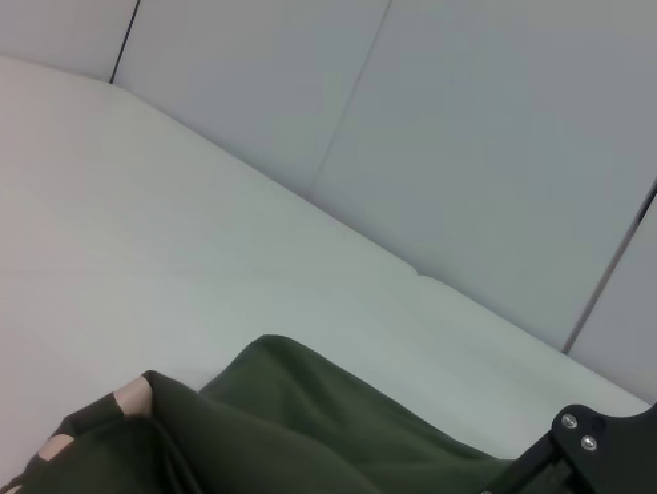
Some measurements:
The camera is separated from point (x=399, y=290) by 82.3 cm.
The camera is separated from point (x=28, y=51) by 107.7 cm.
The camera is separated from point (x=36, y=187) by 64.4 cm.
